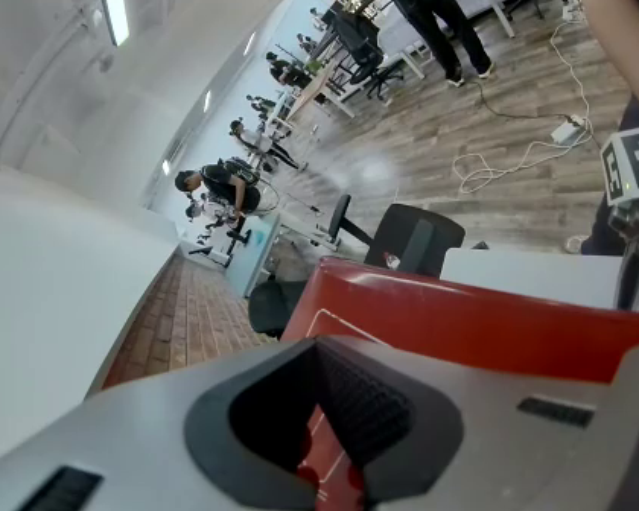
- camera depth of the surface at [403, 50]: 1.951 m.
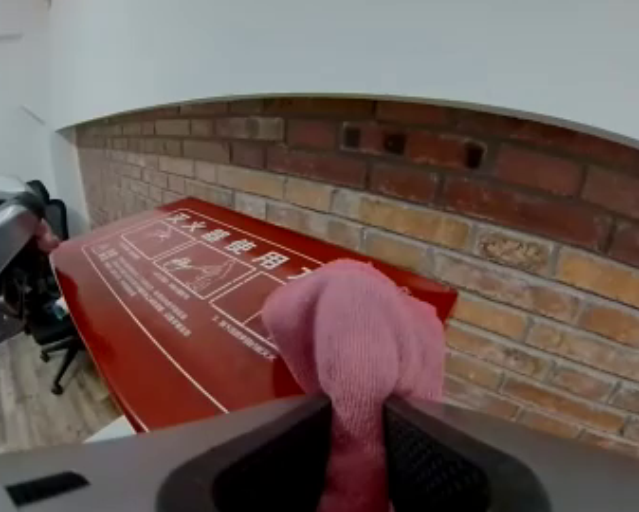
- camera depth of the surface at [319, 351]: 0.108 m.
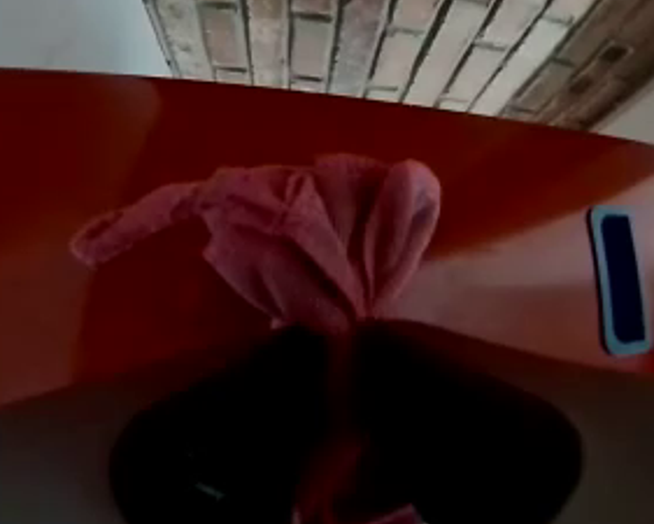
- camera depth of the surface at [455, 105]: 0.495 m.
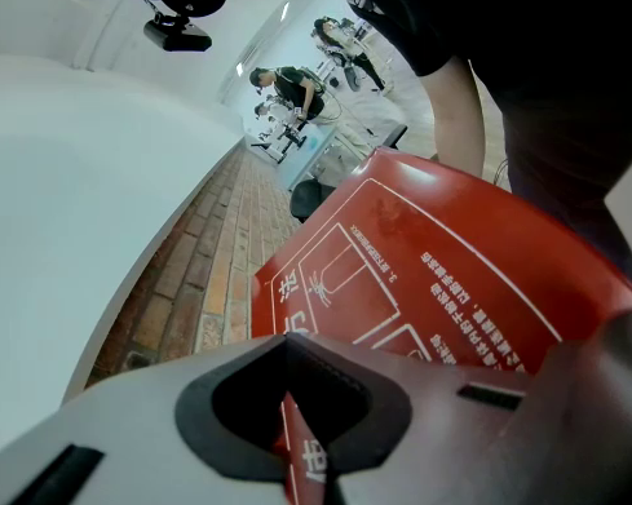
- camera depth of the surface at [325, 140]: 1.777 m.
